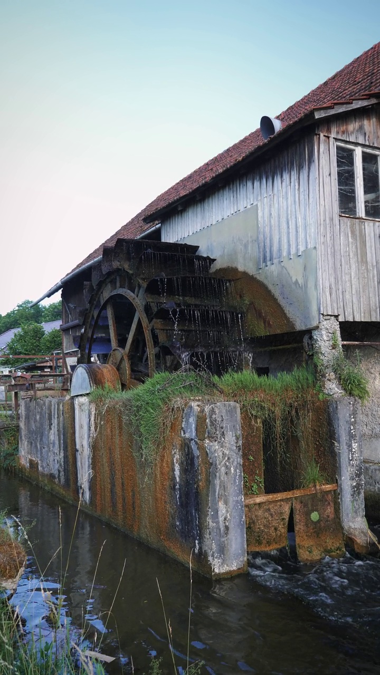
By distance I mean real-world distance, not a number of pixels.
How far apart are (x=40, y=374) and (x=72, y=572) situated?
244 inches

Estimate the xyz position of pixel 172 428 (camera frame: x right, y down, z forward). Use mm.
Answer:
(-155, 802, 4656)

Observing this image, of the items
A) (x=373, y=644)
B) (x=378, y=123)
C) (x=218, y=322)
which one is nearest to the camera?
(x=373, y=644)

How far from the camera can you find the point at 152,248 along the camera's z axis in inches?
329

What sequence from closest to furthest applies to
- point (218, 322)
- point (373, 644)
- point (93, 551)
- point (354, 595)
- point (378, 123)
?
1. point (373, 644)
2. point (354, 595)
3. point (93, 551)
4. point (378, 123)
5. point (218, 322)

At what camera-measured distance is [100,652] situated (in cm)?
324

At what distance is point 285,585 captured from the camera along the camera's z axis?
4.18m

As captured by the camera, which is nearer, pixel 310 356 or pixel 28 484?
pixel 310 356

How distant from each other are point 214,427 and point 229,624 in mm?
1383

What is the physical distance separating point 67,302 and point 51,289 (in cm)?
78

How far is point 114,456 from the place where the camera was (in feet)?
18.9

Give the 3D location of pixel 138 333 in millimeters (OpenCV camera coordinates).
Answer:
(-841, -73, 8695)

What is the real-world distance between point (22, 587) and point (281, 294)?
13.8 ft

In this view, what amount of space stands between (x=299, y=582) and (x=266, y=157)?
508 centimetres

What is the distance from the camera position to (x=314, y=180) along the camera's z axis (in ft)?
19.7

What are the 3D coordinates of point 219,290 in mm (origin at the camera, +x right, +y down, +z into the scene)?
(430, -685, 7801)

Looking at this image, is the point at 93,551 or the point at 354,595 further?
the point at 93,551

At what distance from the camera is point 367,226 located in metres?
6.22

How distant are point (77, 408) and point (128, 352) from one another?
188cm

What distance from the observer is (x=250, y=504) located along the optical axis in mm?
4531

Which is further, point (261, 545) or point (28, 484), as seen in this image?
point (28, 484)

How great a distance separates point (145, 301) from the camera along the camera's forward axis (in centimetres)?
795

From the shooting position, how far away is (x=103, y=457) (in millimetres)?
6059
